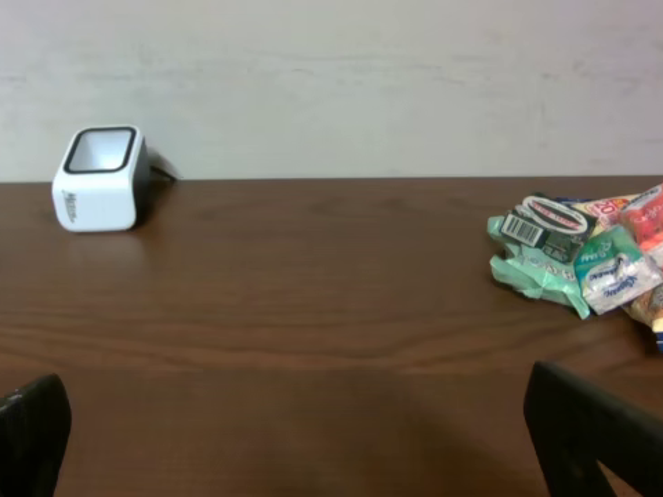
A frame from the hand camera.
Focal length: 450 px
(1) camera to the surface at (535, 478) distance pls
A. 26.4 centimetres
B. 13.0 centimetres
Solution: A
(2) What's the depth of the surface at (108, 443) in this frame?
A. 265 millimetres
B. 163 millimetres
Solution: A
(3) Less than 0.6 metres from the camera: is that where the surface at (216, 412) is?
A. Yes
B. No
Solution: A
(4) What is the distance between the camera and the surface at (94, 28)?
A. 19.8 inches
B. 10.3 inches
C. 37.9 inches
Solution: A
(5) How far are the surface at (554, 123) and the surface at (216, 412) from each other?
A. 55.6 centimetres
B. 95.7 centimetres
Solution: A
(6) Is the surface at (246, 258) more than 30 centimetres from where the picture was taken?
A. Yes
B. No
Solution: A
